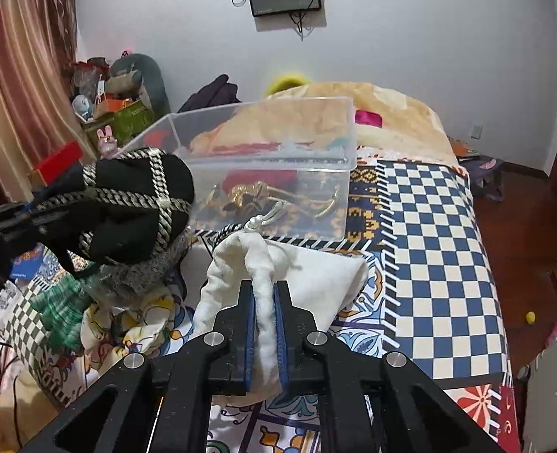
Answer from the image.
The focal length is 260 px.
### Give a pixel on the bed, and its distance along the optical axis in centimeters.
[433, 242], 18.9cm

